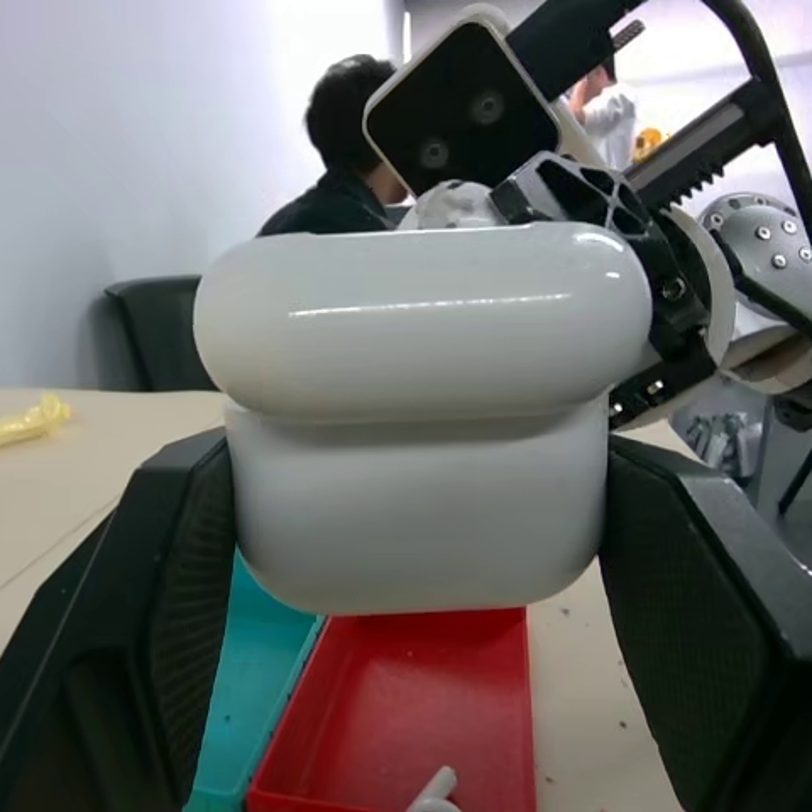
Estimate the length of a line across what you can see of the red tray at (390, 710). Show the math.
Real span ≈ 9.5 cm
Opposite edges: (286, 710), (530, 710)
Apparent span = 530 - 286 = 244 px
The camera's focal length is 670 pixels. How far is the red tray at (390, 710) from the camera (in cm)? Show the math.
Distance from the camera = focal length · real span / apparent span = 670 · 9.5 / 244 = 26.1 cm
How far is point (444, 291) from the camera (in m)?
0.075
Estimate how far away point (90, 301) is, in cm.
110.1
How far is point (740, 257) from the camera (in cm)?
22.8
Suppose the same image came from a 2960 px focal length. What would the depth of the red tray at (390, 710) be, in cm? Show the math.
Distance from the camera = focal length · real span / apparent span = 2960 · 9.5 / 244 = 115.2 cm
